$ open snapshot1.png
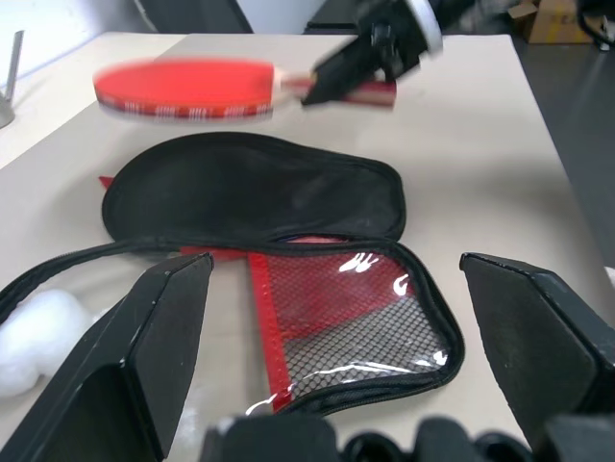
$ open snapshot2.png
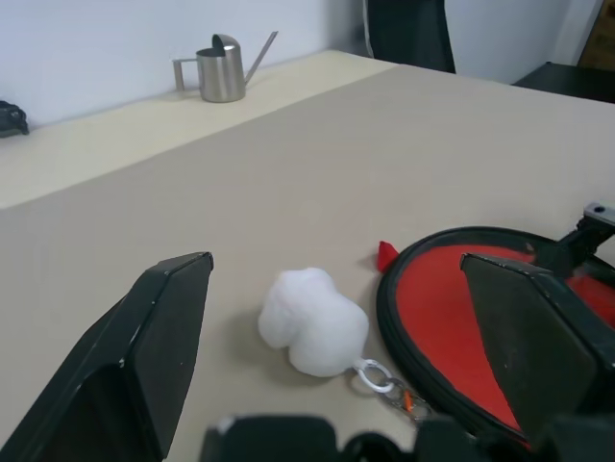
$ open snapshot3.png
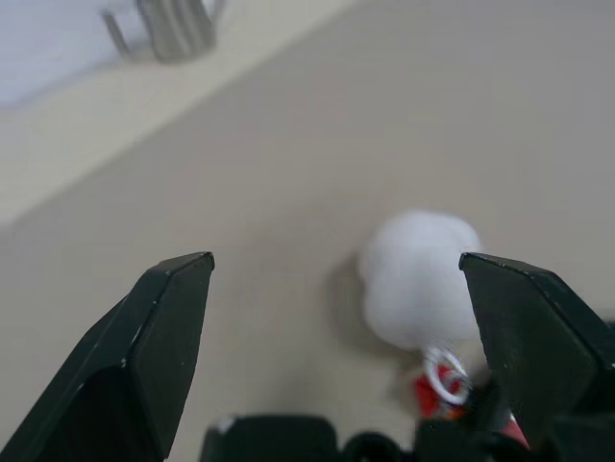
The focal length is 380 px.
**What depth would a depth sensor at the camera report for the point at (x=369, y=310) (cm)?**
18.5 cm

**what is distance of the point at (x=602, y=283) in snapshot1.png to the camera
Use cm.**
25.4 cm

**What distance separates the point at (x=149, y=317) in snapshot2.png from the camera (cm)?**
6.6 cm

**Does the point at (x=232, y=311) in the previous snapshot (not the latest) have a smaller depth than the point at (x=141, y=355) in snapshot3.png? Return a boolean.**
False

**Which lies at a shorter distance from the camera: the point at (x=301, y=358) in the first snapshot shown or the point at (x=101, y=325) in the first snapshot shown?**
The point at (x=101, y=325) in the first snapshot shown

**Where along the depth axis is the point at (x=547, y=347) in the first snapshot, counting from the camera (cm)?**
6.9 cm

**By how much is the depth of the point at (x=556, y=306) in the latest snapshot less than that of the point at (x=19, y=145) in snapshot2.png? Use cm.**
42.9 cm

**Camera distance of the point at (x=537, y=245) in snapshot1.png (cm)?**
28.2 cm

